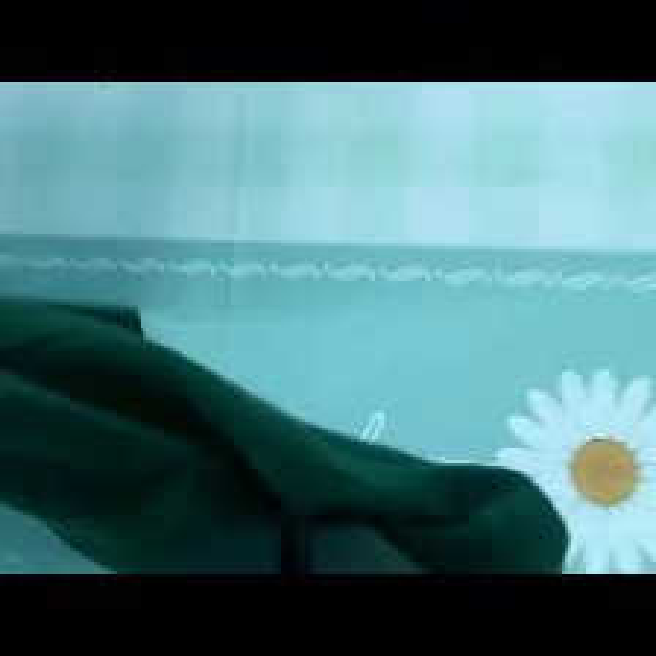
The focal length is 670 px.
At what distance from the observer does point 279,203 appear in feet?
1.48

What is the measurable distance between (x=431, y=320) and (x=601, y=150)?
0.15 meters

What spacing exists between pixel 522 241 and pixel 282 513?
1.021 ft

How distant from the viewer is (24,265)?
0.47 m

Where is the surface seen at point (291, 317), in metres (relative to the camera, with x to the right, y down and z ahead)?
(0.004, -0.031, 0.438)

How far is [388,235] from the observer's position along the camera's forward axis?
0.43 metres

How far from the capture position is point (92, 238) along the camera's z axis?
47.0 cm

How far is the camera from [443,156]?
43.4cm

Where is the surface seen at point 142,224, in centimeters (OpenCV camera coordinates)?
(-9.9, -9.7, 46.5)

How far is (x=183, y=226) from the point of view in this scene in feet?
1.51

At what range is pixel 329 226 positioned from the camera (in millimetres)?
442

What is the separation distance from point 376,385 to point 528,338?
96 mm

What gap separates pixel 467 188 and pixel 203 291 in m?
0.18

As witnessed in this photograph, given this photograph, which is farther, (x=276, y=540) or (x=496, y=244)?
(x=496, y=244)

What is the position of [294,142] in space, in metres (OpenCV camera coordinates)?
(0.006, -0.150, 0.453)

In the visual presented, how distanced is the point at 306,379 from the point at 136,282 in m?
0.14

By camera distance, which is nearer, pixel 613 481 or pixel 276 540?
pixel 276 540

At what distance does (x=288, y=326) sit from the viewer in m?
0.44

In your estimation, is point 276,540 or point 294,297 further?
point 294,297

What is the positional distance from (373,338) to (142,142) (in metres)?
0.21

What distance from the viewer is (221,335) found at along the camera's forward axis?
0.45 meters
